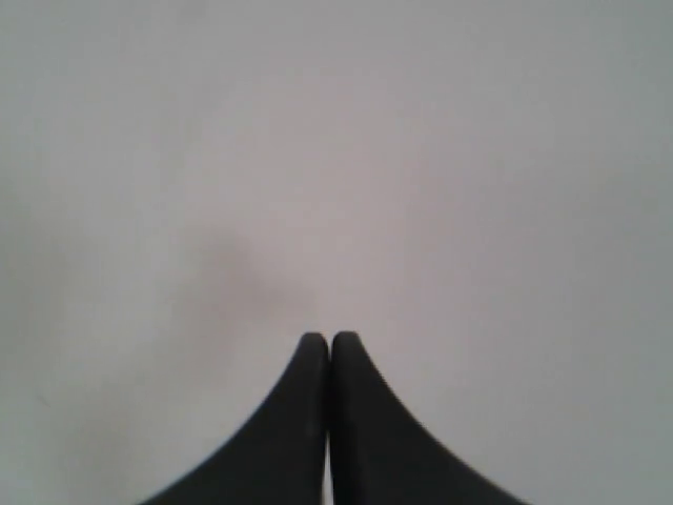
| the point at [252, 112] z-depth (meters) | 0.388 |
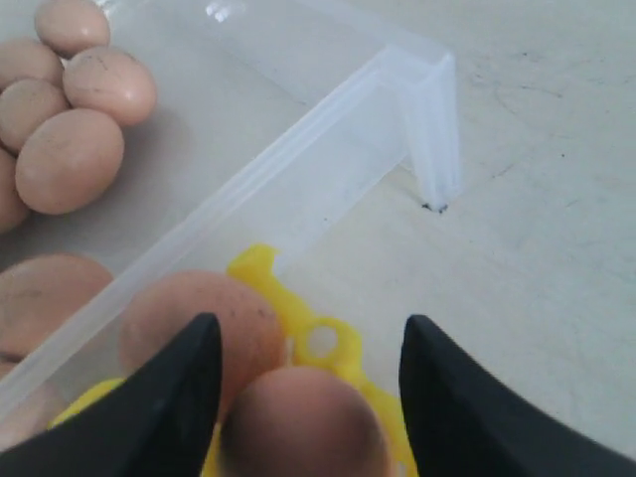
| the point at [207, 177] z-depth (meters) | 0.265 |
